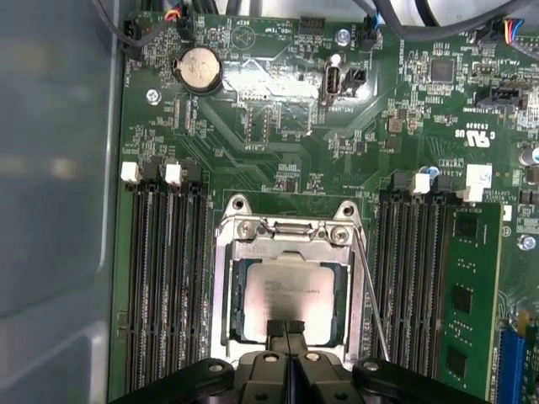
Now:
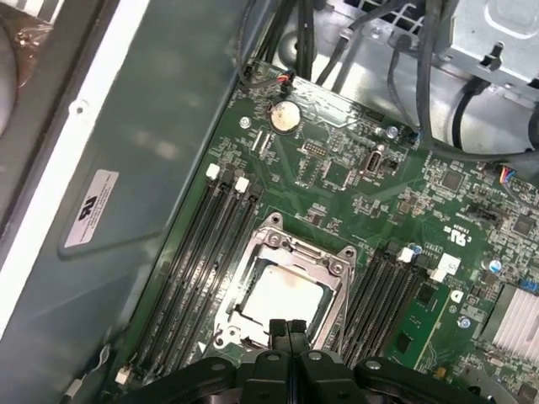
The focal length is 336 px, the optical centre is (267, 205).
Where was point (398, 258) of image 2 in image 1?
[413, 192]
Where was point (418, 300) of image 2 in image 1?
[459, 237]
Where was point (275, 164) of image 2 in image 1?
[212, 134]
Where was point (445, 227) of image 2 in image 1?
[457, 132]
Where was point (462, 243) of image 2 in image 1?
[486, 144]
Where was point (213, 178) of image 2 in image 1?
[134, 180]
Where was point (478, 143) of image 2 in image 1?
[457, 15]
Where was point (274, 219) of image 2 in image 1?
[236, 204]
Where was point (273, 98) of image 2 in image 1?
[176, 53]
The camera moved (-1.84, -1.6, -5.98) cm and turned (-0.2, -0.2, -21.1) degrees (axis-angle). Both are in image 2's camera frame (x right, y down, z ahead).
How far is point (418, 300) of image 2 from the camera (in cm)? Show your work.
In image 1: (459, 237)
Lens distortion: small
Without the rotation = (459, 237) rotated by (0.2, 0.2, 21.1) degrees = (436, 303)
Parallax in x = 436 - 418 = 18 px
Pixels from centre = 436 - 267 = 169 px
Depth = (focal length * move right - pixels from centre * move ahead) / parallax = (336 * (-1.84) - 169 * (-5.98)) / 18 = (-618.24 - (-1010.62)) / 18 = 392.38 / 18 = 21.8 cm
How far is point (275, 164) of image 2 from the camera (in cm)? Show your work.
In image 1: (212, 134)
Lens distortion: small
Without the rotation = (212, 134) rotated by (0.2, 0.2, 21.1) degrees = (243, 118)
Parallax in y = 118 - 164 = -46 px
Pixels from centre = 118 - 205 = -87 px
Depth = (focal length * move down - pixels from centre * move ahead) / parallax = (336 * (-1.6) - (-87) * (-5.98)) / (-46) = (-537.6 - 520.26) / (-46) = -1057.86 / (-46) = 23.0 cm
